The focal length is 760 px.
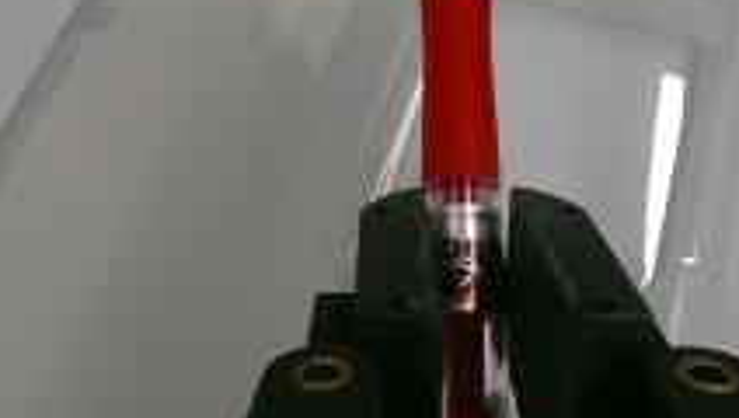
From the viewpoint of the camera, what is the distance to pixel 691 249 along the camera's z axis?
17.4 centimetres

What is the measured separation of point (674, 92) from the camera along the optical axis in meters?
0.191

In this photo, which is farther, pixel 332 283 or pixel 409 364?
pixel 332 283

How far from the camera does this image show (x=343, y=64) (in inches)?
7.04

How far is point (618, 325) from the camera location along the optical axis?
0.072 metres

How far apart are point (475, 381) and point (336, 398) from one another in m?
0.028

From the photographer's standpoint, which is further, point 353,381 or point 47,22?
point 47,22

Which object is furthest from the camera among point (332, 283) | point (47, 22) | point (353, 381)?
point (47, 22)

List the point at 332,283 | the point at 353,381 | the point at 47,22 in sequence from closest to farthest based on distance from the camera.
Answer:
1. the point at 353,381
2. the point at 332,283
3. the point at 47,22

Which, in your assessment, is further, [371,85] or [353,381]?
[371,85]

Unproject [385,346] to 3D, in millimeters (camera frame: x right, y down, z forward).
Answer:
(2, 13, 74)

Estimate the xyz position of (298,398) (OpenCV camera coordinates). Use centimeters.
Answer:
(-0.6, 1.7, 6.7)

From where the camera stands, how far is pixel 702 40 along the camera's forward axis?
7.74 inches

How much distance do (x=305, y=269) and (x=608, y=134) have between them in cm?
8.2

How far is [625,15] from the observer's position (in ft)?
0.661

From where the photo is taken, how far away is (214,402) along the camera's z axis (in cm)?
16.0

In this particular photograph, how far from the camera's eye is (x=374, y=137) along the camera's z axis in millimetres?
193

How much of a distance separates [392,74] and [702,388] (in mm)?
144

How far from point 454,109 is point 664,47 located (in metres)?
0.124

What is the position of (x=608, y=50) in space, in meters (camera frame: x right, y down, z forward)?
(0.063, -0.042, 0.197)

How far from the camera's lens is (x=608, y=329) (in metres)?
0.072

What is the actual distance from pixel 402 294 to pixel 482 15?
1.81 inches

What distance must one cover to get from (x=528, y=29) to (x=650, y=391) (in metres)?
0.150
